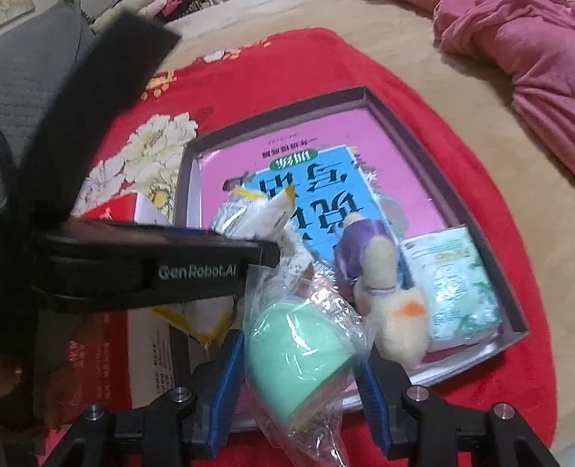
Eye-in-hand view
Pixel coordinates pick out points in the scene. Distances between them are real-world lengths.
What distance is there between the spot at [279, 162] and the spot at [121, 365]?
Roughly 240 millimeters.
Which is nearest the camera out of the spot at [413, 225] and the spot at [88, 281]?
That would be the spot at [88, 281].
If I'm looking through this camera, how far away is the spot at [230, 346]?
It's about 103 millimeters away.
